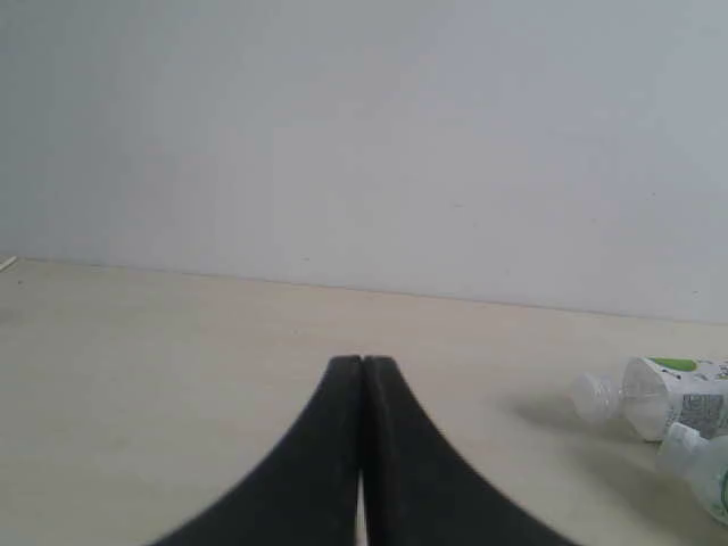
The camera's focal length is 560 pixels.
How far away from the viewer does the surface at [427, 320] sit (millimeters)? 665 millimeters
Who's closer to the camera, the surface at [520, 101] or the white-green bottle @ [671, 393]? the white-green bottle @ [671, 393]
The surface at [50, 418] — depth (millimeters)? 439 millimeters
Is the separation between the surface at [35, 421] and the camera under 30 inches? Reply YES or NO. YES
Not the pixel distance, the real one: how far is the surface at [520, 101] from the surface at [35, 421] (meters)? 0.559 meters
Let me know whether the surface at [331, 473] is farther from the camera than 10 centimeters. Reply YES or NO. NO
